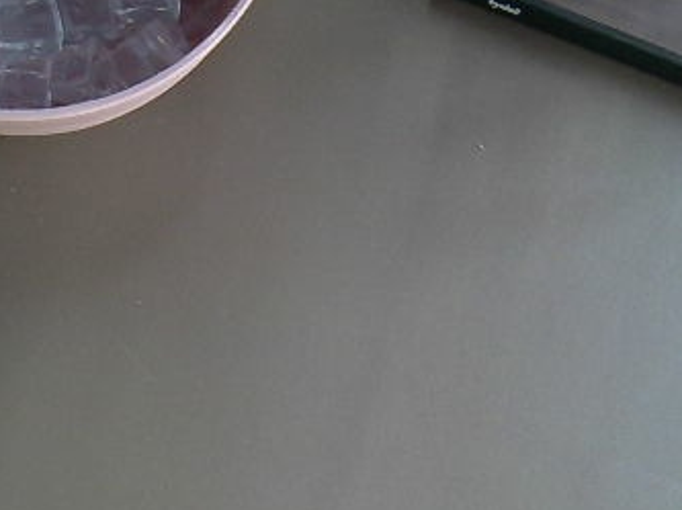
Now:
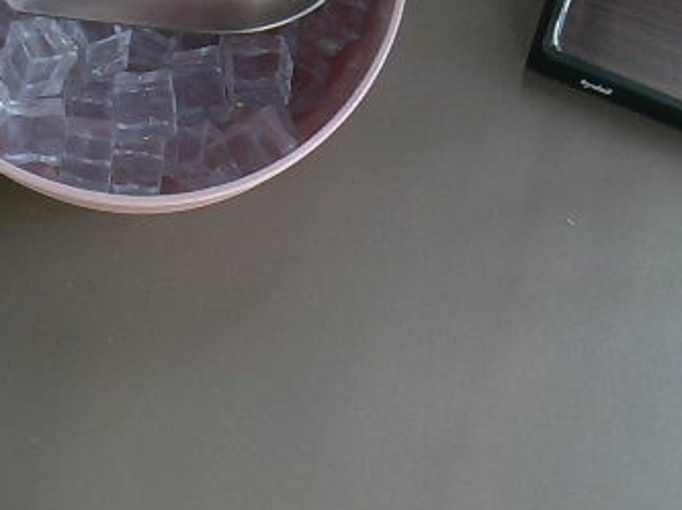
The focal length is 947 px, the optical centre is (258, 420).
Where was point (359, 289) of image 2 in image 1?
[267, 219]
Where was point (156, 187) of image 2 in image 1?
[44, 109]
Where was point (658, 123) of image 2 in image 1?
[569, 45]
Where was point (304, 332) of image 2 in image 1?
[211, 264]
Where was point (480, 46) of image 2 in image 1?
out of view
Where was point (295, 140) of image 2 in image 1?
[183, 54]
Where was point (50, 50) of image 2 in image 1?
out of view
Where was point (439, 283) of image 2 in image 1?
[349, 211]
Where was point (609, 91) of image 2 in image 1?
[517, 11]
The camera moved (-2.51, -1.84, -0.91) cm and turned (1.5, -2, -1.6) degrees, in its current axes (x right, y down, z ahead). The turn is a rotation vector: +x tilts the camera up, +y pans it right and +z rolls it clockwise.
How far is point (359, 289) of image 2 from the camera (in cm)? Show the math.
In image 1: (267, 219)
Lens distortion: small
Without the rotation = (267, 219) rotated by (-1.5, 2, 1.6) degrees = (305, 245)
Disparity in x = 305 − 359 = -54 px
Pixels from centre = 305 − 258 = 47 px
Depth = (focal length × move right − pixels from centre × move ahead) ÷ disparity = (947 × (-2.51) − 47 × (-0.91)) ÷ (-54) = (-2376.97 − (-42.77)) ÷ (-54) = -2334.2 ÷ (-54) = 43.2 cm
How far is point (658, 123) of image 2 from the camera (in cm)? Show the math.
In image 1: (569, 45)
Lens distortion: small
Without the rotation = (569, 45) rotated by (-1.5, 2, 1.6) degrees = (613, 78)
Disparity in x = 613 − 658 = -45 px
Pixels from centre = 613 − 258 = 355 px
Depth = (focal length × move right − pixels from centre × move ahead) ÷ disparity = (947 × (-2.51) − 355 × (-0.91)) ÷ (-45) = (-2376.97 − (-323.05)) ÷ (-45) = -2053.92 ÷ (-45) = 45.6 cm
